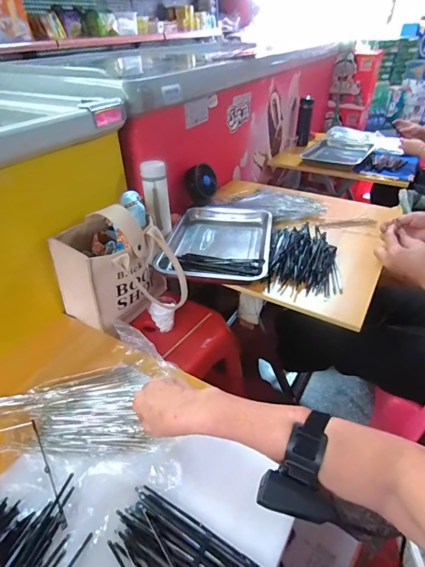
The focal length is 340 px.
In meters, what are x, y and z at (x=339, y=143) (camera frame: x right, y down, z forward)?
(0.619, -0.685, 1.655)

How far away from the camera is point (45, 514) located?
459 millimetres

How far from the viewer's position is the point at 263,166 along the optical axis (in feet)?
5.096

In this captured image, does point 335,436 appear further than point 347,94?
No

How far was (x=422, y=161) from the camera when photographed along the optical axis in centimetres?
137.4

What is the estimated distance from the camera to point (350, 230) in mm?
979

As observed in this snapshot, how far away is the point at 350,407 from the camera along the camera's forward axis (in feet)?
3.793

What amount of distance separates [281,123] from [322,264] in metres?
1.028

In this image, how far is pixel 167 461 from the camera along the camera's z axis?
507mm

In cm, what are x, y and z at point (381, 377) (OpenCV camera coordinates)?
(41.7, 23.2, 83.8)

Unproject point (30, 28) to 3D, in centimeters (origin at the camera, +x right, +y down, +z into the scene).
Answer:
(-118.0, -164.9, 219.5)

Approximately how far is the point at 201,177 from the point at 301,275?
462mm

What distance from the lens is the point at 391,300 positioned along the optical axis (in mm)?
815

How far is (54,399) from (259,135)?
1276mm

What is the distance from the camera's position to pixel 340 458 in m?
0.346

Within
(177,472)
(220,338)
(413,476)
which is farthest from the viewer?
(220,338)

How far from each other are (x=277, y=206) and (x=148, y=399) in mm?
772

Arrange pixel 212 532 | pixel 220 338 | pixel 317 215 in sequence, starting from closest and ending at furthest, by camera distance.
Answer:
1. pixel 212 532
2. pixel 220 338
3. pixel 317 215

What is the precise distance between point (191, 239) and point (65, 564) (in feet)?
2.454

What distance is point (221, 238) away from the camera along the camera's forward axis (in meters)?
0.986

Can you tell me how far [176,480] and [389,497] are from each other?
288mm

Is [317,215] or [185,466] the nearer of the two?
[185,466]

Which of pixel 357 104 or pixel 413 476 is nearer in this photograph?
pixel 413 476
